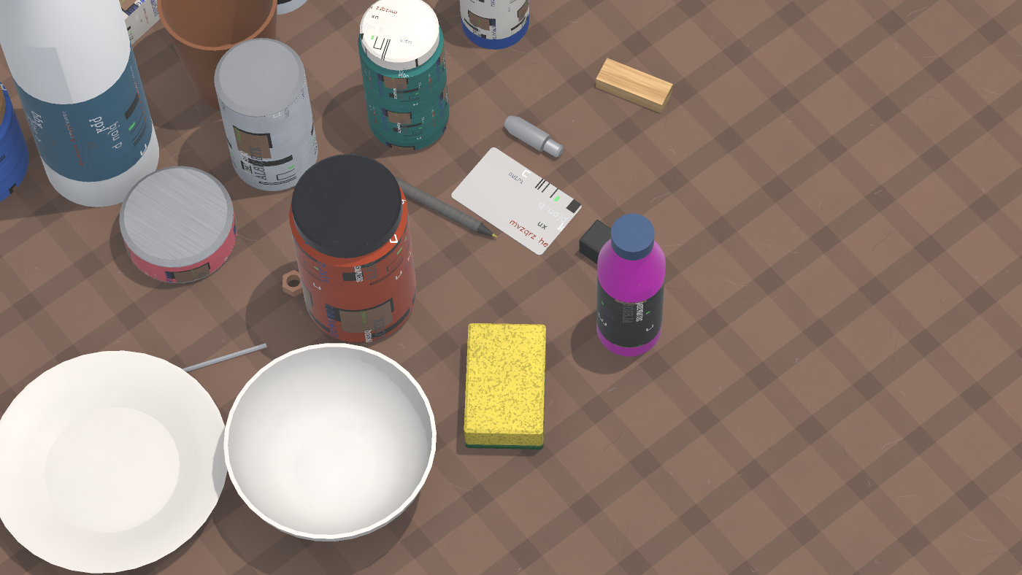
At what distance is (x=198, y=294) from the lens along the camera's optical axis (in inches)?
81.93

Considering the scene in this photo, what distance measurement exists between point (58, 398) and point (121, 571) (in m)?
0.141

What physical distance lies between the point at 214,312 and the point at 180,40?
0.203 m

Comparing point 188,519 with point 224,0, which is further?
point 224,0

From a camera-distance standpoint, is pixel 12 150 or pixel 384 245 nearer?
pixel 384 245

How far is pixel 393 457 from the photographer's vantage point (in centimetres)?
201.2

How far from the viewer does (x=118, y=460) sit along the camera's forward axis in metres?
2.018

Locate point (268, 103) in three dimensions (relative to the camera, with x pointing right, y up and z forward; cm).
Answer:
(-17.5, 13.3, 201.2)

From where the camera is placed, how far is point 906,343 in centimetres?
205.1

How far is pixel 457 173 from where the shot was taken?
212.2 centimetres

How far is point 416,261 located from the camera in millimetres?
2089

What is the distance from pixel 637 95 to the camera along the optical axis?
2.135 m

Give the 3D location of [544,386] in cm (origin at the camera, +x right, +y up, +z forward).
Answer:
(2.5, -7.2, 203.6)

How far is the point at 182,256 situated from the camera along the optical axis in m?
2.056

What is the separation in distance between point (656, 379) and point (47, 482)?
0.448 m

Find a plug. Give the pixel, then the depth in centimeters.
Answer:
(532, 136), 211.9 centimeters

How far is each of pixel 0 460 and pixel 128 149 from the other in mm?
248
